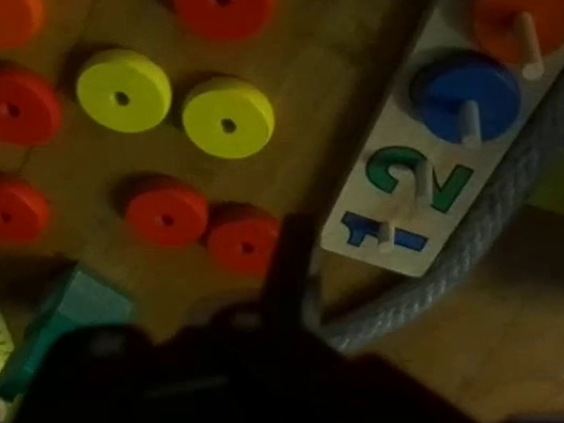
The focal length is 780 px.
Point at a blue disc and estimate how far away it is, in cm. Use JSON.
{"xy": [465, 78], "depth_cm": 28.0}
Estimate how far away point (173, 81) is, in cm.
31.9
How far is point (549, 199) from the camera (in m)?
0.334
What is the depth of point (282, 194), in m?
0.357
